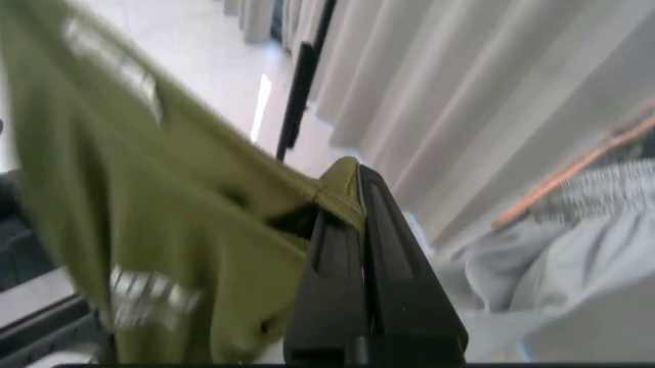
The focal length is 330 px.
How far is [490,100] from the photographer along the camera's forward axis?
3.249 feet

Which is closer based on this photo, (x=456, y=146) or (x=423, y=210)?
(x=456, y=146)

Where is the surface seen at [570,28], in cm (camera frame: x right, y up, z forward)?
(59.4, 37.5, 78.0)

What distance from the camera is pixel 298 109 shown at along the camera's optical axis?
77.7cm

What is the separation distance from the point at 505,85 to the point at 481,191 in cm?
34.3

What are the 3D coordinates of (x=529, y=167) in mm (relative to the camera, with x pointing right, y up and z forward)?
(596, 47, 945)

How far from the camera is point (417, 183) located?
1303mm

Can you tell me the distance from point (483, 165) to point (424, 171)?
23.1cm

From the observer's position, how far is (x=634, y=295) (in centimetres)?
88.1

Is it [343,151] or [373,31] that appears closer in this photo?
[373,31]

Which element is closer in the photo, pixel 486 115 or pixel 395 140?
pixel 486 115

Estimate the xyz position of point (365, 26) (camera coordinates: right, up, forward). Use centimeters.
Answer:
(16.3, 62.1, 129.1)

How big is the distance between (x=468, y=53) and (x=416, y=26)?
0.24 m

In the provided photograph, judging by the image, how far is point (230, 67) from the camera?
1.77m

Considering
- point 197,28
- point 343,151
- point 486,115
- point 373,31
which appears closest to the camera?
point 486,115

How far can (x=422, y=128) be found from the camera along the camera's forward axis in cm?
124.4

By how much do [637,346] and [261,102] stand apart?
1664mm

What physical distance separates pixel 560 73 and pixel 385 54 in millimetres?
610

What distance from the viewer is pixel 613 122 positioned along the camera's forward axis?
75.9cm

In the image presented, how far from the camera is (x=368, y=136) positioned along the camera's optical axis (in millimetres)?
1513

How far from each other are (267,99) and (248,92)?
105 millimetres

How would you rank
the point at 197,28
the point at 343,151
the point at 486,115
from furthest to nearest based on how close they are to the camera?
the point at 197,28 → the point at 343,151 → the point at 486,115

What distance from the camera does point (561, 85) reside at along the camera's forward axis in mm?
822
